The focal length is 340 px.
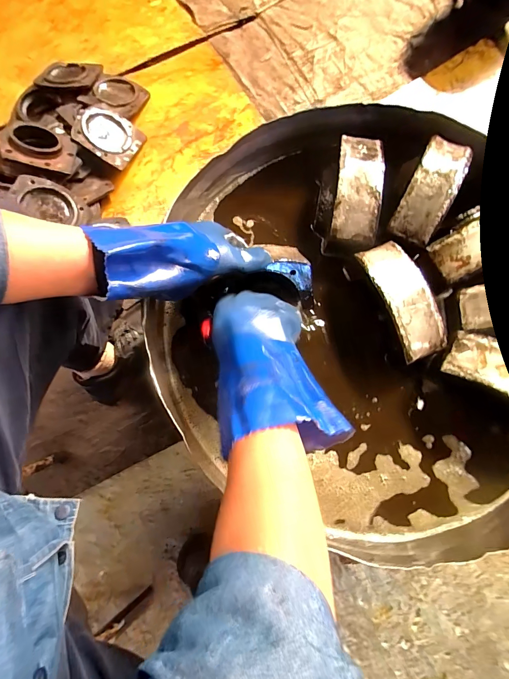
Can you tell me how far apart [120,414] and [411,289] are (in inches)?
25.97

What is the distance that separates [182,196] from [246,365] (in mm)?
291

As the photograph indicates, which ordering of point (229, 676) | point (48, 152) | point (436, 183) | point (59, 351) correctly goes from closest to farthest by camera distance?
point (229, 676), point (59, 351), point (436, 183), point (48, 152)

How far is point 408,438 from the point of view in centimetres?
45.6

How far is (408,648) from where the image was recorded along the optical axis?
0.68 meters

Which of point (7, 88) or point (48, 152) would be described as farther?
point (7, 88)

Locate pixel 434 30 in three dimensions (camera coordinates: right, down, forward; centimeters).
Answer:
(63.2, -108.8, 119.5)

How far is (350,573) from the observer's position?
693 mm

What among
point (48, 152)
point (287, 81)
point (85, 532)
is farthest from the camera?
point (287, 81)

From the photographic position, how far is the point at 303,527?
0.739 feet

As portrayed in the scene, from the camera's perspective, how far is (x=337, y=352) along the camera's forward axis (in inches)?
19.18

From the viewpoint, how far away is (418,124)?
49.8 centimetres

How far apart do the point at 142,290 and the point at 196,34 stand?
1323 millimetres

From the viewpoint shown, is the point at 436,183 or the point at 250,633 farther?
the point at 436,183

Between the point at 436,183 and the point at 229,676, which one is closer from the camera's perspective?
the point at 229,676

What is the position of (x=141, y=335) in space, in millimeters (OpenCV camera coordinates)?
(-244, -8, 732)

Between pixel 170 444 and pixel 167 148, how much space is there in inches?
33.39

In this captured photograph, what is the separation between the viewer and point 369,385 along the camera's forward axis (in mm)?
473

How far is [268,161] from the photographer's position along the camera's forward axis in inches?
21.77

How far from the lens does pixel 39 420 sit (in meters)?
0.78

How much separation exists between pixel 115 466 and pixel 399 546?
579 millimetres

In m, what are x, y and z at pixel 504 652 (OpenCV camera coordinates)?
(0.500, 0.626, 0.678)

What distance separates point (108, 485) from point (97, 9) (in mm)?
1623
